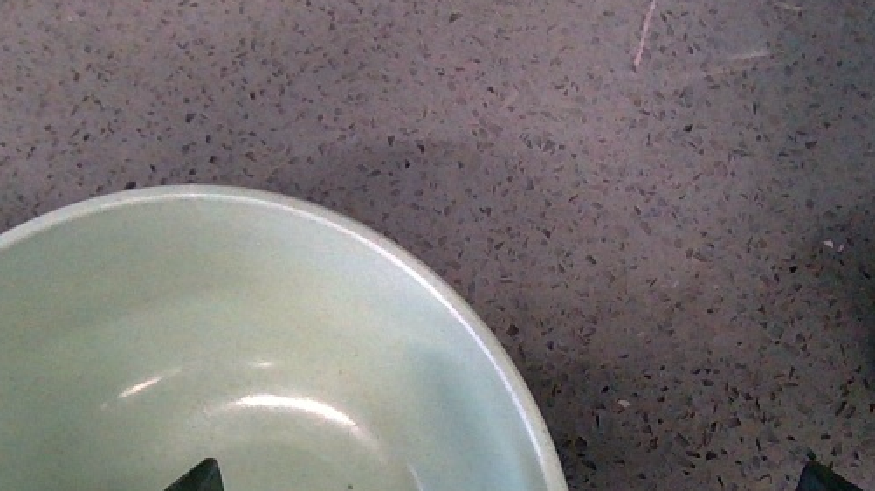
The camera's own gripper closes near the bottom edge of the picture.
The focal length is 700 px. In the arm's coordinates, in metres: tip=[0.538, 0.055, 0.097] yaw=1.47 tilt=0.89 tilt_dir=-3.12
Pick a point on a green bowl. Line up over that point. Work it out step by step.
Green bowl: at (133, 336)
Spot straight below the gripper: (492, 484)
Offset right in the image ~ -0.075 m
Offset up in the image ~ 0.032 m
Image right, in the arm's axes = (cos(yaw), sin(yaw)) = (cos(1.47), sin(1.47)) = (0.101, 0.995)
Image up, in the arm's axes = (-sin(yaw), cos(yaw)) = (-0.995, 0.101)
Move = offset right * image right + offset up * image up = -0.075 * (0.101, 0.995) + 0.032 * (-0.995, 0.101) = (-0.039, -0.071) m
Goal = tip + move = (0.538, 0.055) + (-0.039, -0.071) = (0.499, -0.016) m
Length of the move = sqrt((-0.039)**2 + (-0.071)**2) = 0.081 m
Lined up to begin with (within 0.02 m)? 0.081 >= 0.02, so no
